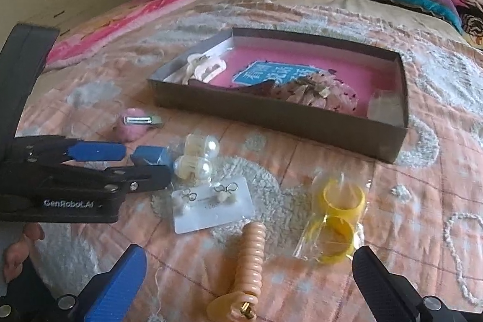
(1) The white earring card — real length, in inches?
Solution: about 2.6 inches
